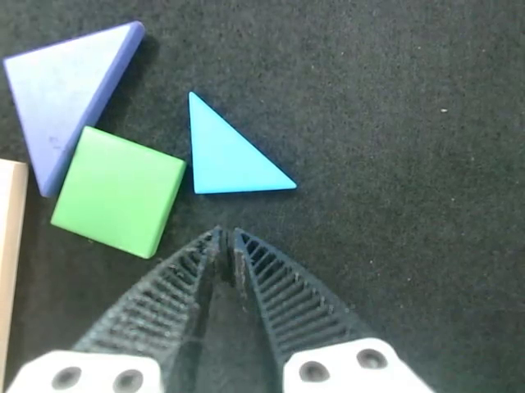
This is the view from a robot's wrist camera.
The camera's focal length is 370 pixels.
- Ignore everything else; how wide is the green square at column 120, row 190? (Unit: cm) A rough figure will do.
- 4 cm.
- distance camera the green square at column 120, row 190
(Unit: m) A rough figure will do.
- 0.13 m.
